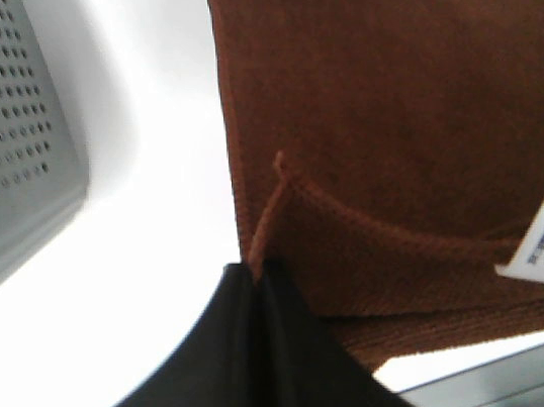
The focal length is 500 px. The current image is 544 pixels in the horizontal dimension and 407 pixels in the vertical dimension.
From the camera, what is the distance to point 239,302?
97 millimetres

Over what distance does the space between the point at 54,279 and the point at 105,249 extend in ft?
0.134

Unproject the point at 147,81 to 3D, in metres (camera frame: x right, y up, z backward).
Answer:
(-0.077, 0.075, -0.300)

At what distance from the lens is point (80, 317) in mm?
340

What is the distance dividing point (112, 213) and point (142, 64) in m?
0.098

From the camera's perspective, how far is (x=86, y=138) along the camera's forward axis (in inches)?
12.15

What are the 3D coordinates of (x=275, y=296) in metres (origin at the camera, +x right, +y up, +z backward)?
(0.001, -0.018, -0.099)

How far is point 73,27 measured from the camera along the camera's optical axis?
0.292 m

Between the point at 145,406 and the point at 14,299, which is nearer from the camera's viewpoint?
the point at 145,406

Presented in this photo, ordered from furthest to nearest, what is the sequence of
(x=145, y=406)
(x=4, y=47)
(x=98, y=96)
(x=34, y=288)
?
(x=34, y=288), (x=98, y=96), (x=4, y=47), (x=145, y=406)

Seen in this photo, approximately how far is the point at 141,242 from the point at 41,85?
115 mm

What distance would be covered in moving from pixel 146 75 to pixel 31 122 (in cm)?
7.7

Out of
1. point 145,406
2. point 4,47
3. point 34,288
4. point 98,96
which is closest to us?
point 145,406

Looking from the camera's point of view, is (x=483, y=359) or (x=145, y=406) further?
(x=483, y=359)

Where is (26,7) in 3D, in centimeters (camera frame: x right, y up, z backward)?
(-14.7, 11.7, -28.8)

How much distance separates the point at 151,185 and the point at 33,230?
0.292ft

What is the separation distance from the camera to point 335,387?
0.071m

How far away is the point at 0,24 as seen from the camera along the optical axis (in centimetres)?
24.1

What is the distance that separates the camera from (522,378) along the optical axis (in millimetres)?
350

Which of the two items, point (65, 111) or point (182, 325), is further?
point (182, 325)

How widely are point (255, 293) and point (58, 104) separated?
0.237 meters

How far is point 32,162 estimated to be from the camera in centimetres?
24.4

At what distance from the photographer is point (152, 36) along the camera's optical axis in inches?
11.57
